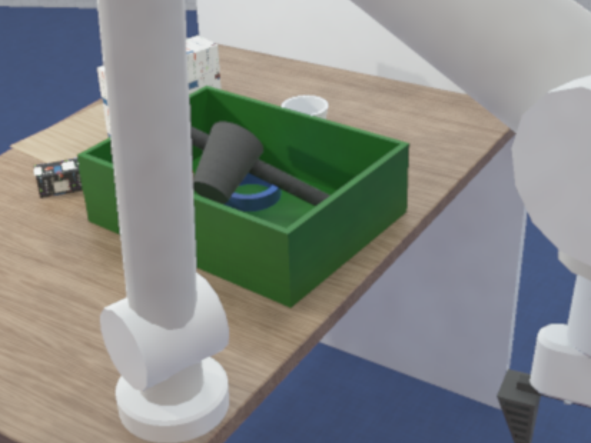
The depth of the cup at (x=225, y=162) is 140 centimeters.
The camera sees the spot at pixel (x=235, y=216) at a depth of 129 centimeters.
The actual distance between the spot at pixel (x=235, y=216) and the cup at (x=225, y=162) is close to 14 centimeters.
The camera is separated from the spot at pixel (x=533, y=56) by 53 centimeters.
As the crow flies, the spot at pixel (x=92, y=193) to the spot at pixel (x=186, y=389) is 48 centimeters.
